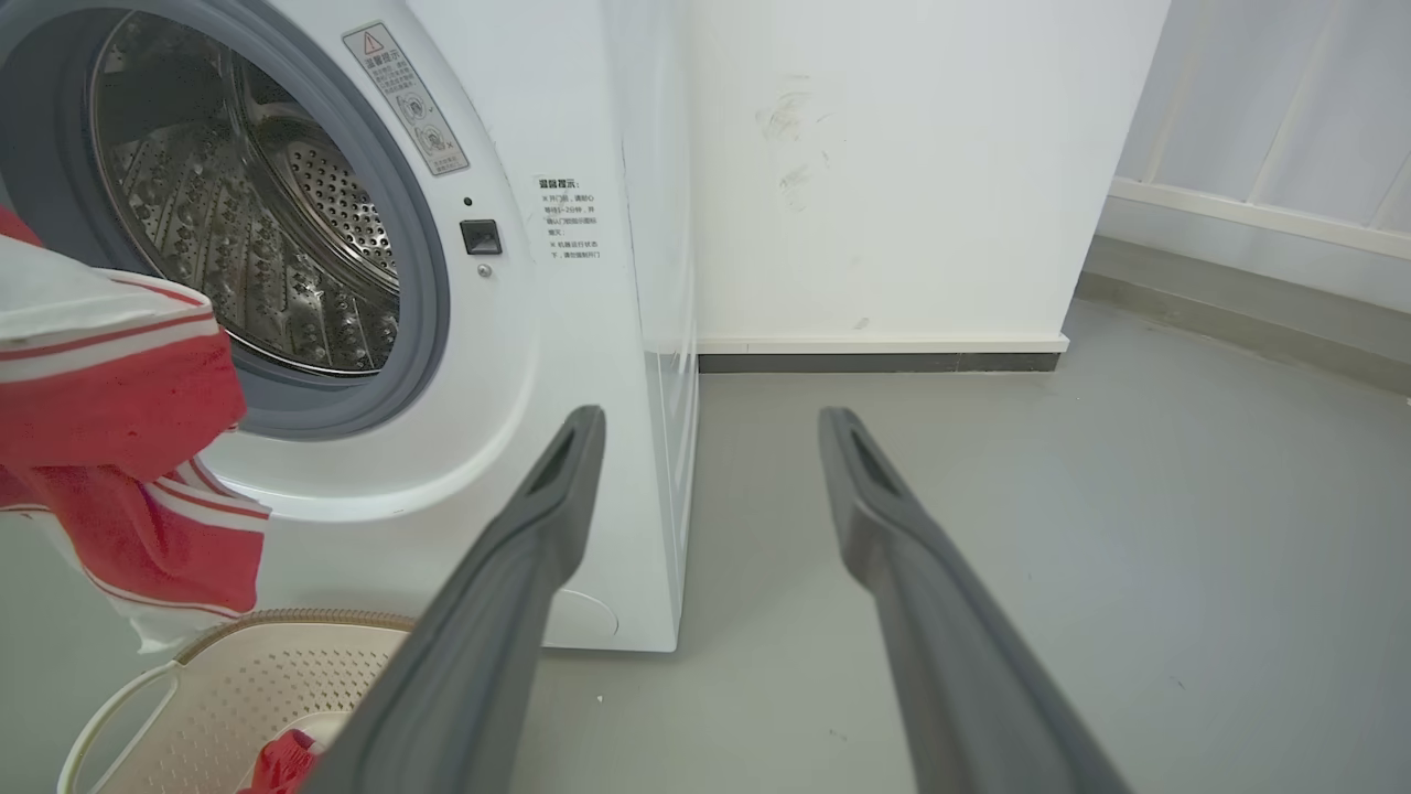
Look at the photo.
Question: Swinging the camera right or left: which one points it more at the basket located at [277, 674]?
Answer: left

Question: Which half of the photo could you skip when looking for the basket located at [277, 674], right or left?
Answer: right

